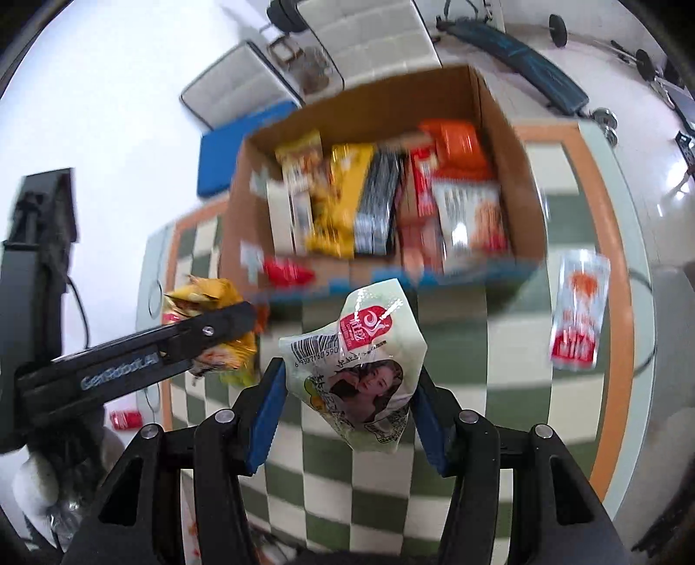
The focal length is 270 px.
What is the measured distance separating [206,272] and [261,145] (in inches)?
11.05

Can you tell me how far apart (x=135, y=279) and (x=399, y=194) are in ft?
2.753

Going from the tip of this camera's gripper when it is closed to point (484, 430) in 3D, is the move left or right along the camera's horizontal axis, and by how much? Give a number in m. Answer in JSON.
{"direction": "right", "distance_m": 0.040}

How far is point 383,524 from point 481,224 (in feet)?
1.298

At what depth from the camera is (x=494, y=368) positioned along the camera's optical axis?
250mm

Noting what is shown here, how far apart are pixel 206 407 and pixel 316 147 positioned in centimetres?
49.6

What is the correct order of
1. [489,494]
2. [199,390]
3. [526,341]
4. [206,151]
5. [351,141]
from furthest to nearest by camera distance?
1. [206,151]
2. [199,390]
3. [351,141]
4. [526,341]
5. [489,494]

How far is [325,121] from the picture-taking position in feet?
1.023

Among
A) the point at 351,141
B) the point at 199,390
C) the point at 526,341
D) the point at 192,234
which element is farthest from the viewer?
the point at 192,234

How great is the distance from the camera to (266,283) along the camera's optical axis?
36.9 centimetres

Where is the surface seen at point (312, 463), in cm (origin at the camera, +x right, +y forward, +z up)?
(-4.7, 32.6, -23.9)

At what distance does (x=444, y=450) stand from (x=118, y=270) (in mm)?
933

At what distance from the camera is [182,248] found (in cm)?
56.3

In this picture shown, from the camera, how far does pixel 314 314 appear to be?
1.185ft

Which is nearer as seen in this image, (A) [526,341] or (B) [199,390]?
(A) [526,341]

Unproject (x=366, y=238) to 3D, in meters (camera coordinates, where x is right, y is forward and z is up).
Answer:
(0.025, 0.308, 0.066)

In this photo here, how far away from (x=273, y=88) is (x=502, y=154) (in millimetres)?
936

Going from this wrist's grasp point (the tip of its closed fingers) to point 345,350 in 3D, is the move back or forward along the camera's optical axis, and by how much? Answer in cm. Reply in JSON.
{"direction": "back", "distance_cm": 3.1}

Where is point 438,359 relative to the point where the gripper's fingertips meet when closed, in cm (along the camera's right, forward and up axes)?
(10.2, 15.2, -3.5)

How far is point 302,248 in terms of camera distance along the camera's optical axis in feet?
1.136

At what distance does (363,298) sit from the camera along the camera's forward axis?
0.104m

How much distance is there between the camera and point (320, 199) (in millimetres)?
352

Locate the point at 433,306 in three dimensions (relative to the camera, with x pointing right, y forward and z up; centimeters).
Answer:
(10.0, 29.2, -1.2)

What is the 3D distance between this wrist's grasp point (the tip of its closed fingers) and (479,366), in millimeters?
199

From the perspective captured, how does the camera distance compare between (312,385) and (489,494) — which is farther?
(312,385)

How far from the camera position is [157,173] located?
71.8 centimetres

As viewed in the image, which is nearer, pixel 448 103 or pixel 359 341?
pixel 359 341
